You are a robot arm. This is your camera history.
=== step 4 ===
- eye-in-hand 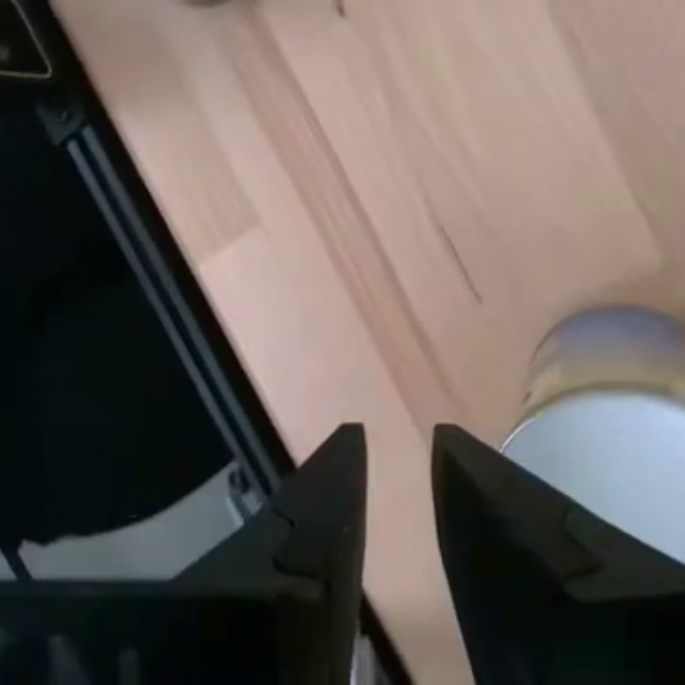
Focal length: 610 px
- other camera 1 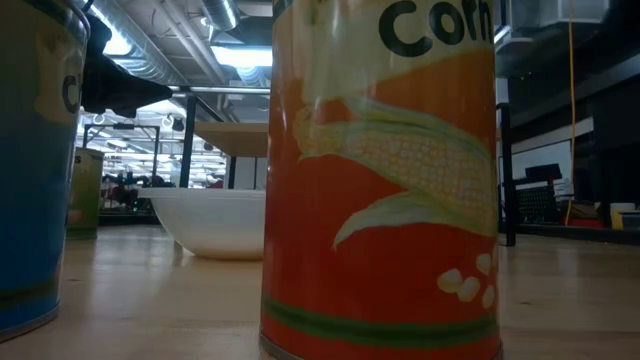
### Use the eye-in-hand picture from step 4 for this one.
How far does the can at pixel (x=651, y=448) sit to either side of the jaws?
Right by 5.9 centimeters

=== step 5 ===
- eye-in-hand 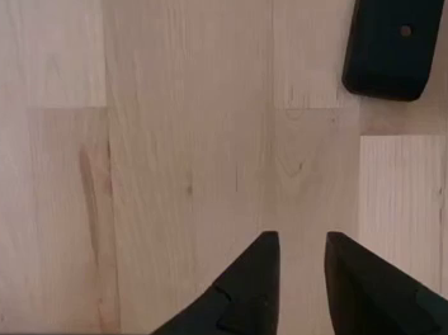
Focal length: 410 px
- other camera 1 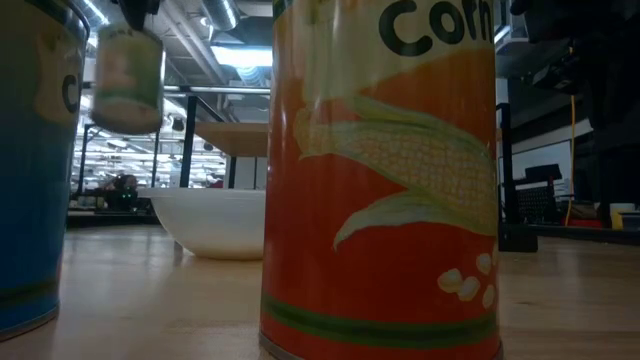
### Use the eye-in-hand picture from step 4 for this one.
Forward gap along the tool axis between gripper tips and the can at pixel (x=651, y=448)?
Roughly 2.6 centimeters

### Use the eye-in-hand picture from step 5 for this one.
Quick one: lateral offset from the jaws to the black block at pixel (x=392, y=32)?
Right by 5.2 centimeters

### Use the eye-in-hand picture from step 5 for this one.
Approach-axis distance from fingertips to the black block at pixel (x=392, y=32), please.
Roughly 11.4 centimeters

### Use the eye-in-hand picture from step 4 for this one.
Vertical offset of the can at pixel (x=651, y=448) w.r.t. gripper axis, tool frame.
Down by 1.6 centimeters

